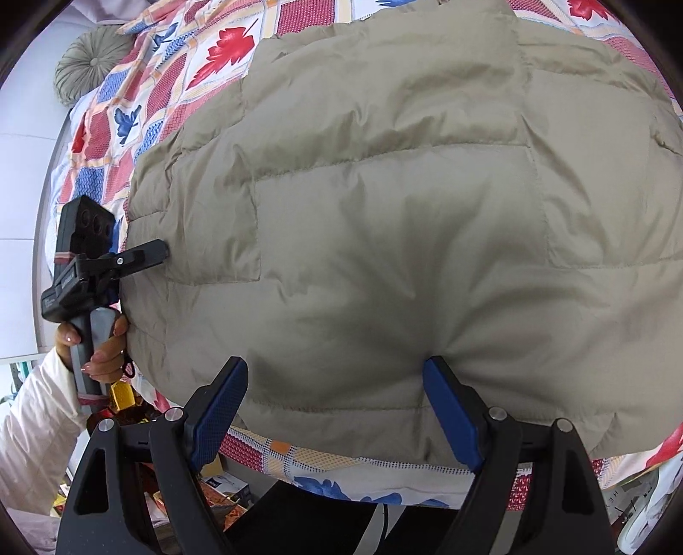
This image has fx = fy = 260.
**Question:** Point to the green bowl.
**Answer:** green bowl not visible

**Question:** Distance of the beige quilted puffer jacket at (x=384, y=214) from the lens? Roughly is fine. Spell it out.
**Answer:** four inches

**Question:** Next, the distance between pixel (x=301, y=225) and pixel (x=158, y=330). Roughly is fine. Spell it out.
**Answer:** seven inches

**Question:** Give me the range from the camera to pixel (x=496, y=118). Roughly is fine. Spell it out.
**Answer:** three inches

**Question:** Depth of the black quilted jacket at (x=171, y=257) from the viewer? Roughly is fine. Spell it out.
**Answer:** black quilted jacket not found

